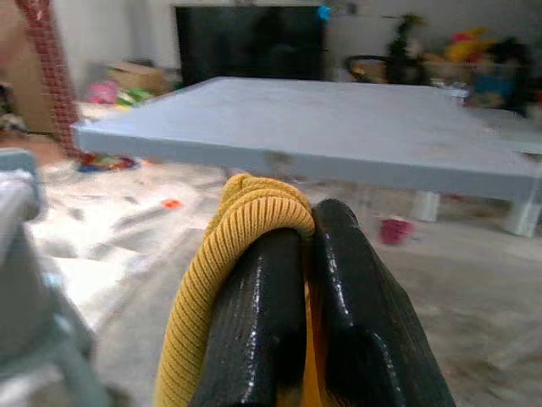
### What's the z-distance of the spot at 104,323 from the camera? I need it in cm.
106.1 cm

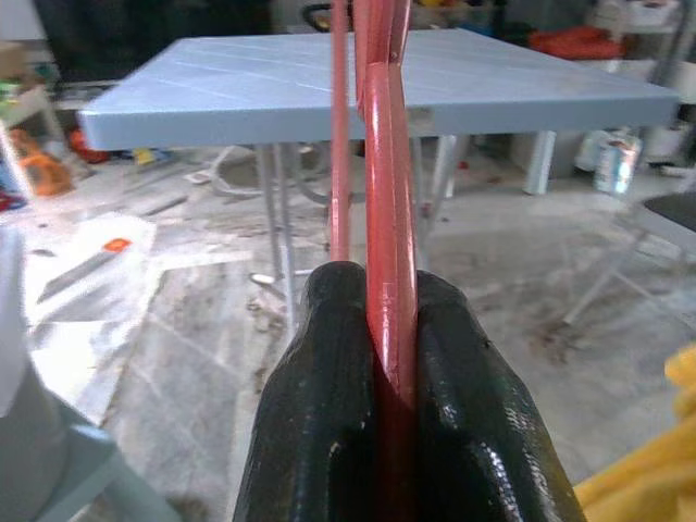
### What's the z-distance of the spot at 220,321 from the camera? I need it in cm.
118.6 cm

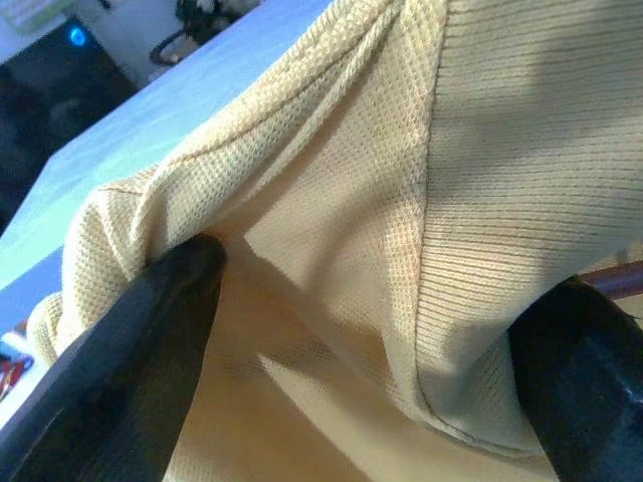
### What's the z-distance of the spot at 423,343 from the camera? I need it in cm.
7.5 cm

